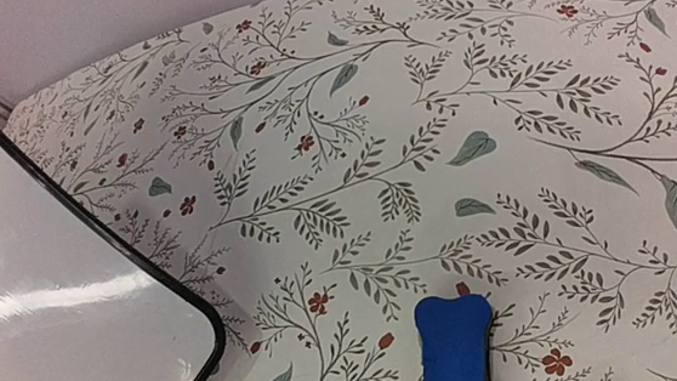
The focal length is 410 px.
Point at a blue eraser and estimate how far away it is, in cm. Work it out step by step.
Position in the image: (453, 327)
Edges: (423, 365), (488, 364)
Apparent size = sqrt((488 - 423)^2 + (365 - 364)^2) = 65 px
Actual size: about 3.1 cm
Depth = focal length * actual size / apparent size = 410 * 3.1 / 65 = 19.6 cm
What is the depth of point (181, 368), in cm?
20.6
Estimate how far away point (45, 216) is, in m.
0.173
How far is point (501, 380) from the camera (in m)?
0.195
